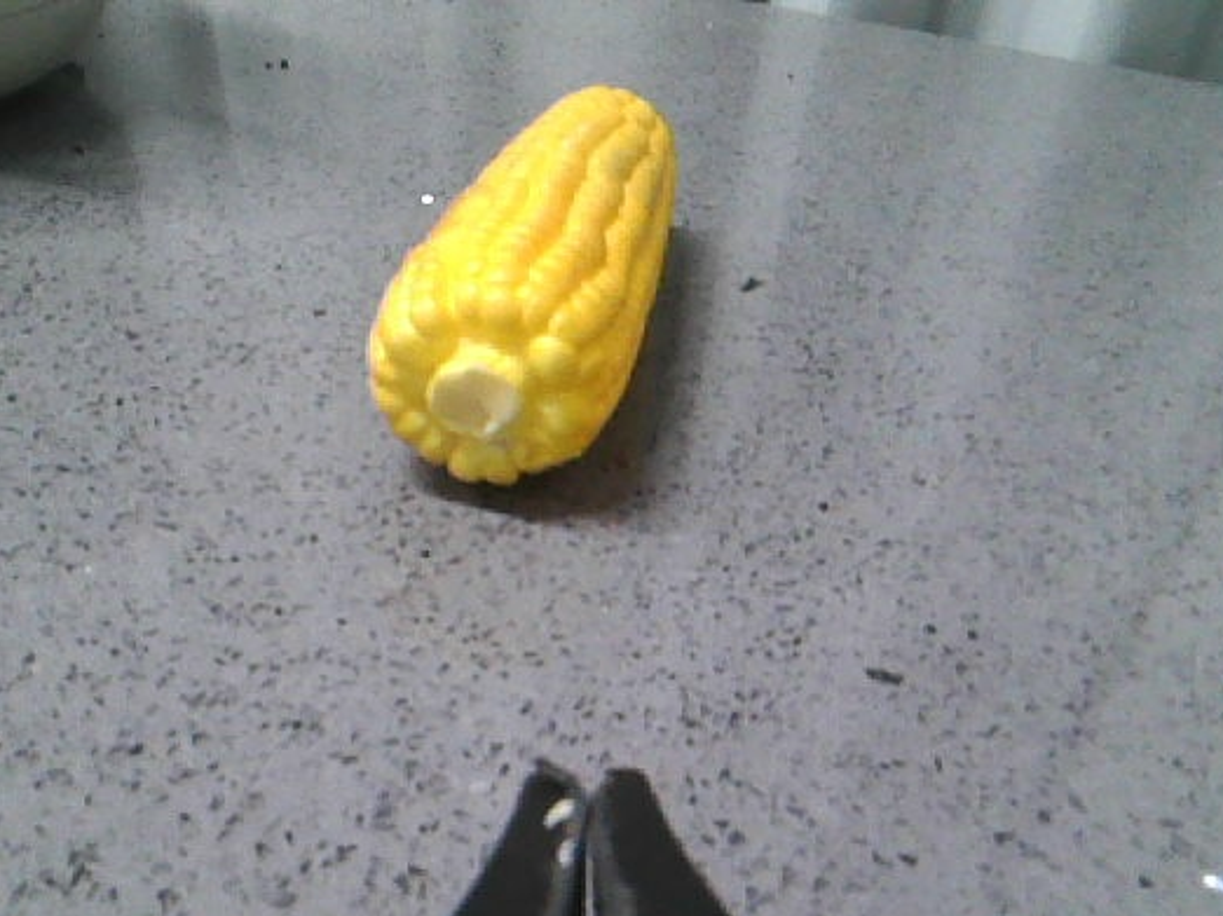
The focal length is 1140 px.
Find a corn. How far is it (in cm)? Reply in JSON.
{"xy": [504, 338], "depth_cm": 20.4}
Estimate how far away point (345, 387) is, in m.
0.259
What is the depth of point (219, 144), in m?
0.366
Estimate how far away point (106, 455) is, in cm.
22.7
